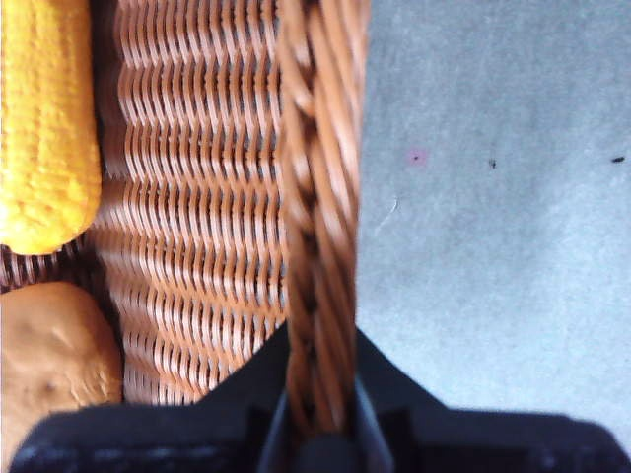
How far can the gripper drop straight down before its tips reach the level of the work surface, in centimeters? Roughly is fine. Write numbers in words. twelve centimetres
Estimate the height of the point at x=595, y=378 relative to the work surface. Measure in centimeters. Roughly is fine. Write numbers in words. zero centimetres
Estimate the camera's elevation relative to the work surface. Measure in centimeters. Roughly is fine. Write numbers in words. twenty-four centimetres
